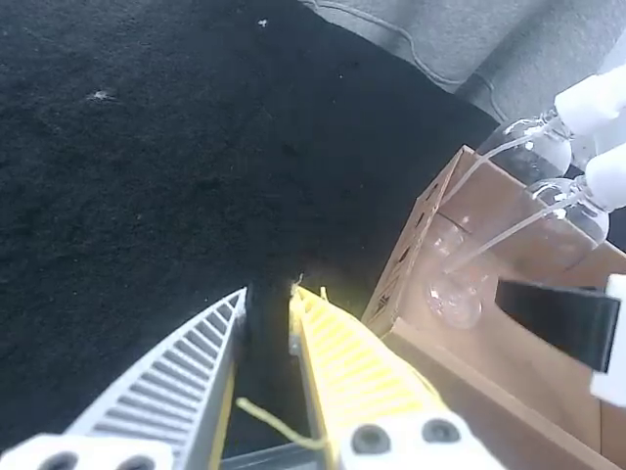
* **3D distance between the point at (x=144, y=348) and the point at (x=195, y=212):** 0.082 meters
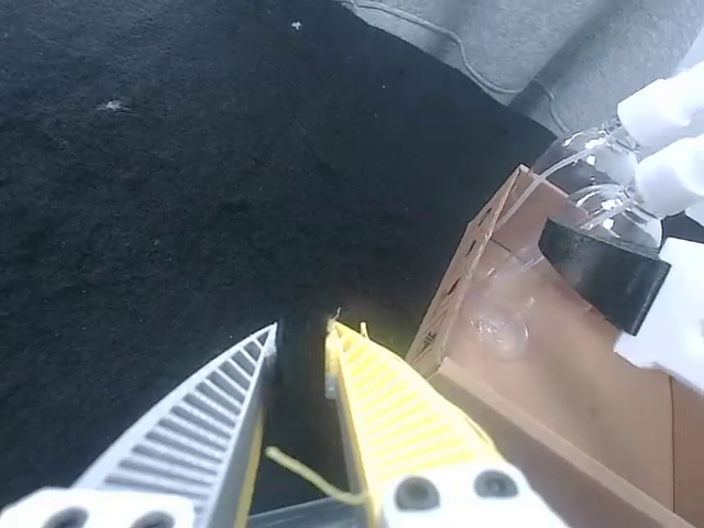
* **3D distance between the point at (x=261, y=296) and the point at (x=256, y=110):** 0.140 meters
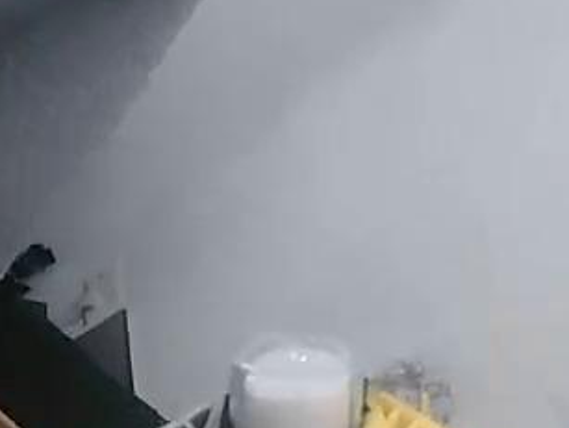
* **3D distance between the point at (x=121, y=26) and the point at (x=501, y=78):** 0.482 meters
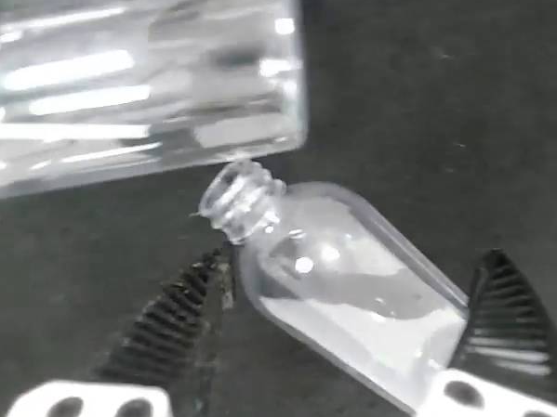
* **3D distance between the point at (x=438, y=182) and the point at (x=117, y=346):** 0.105 meters
